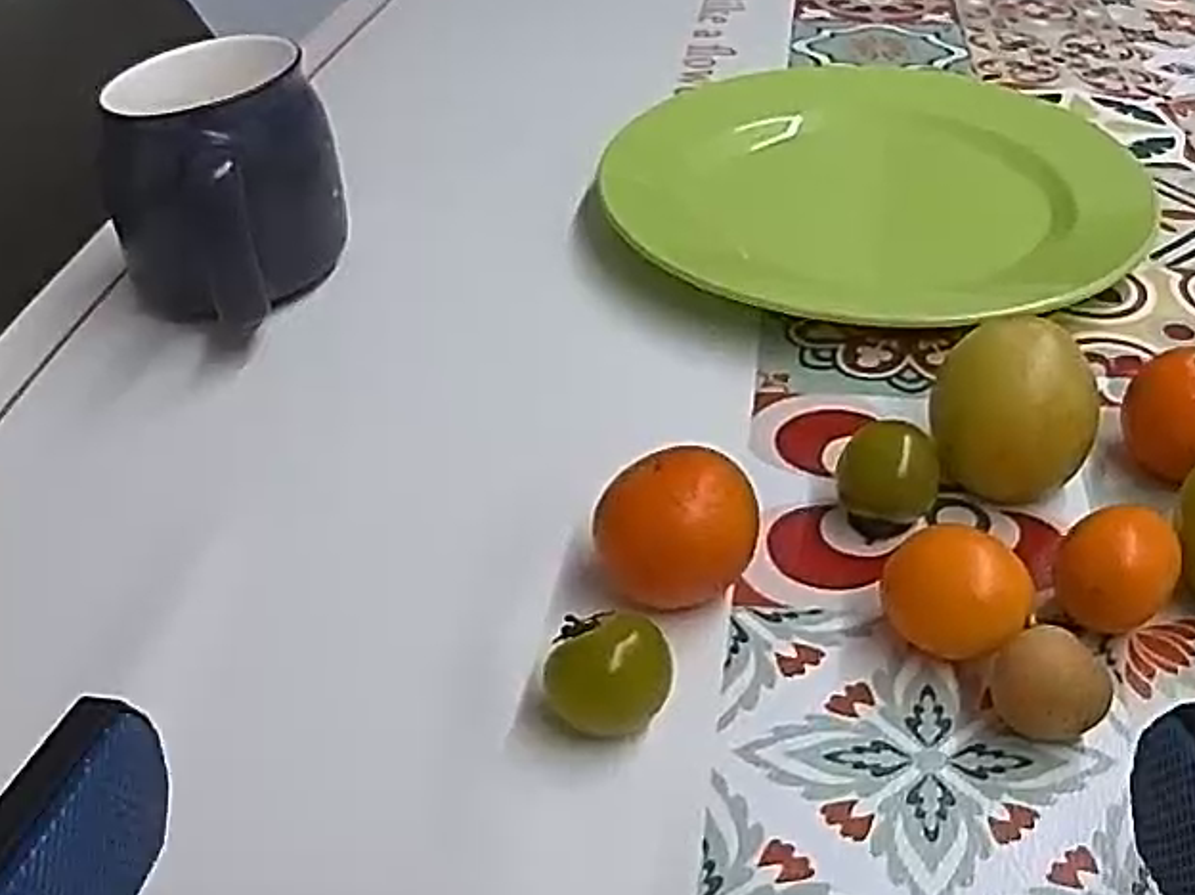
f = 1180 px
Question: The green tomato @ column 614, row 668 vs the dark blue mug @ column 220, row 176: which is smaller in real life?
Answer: The green tomato

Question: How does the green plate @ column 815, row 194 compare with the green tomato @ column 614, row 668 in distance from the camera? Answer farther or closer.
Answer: Farther

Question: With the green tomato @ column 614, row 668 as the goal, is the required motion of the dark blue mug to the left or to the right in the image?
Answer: Right

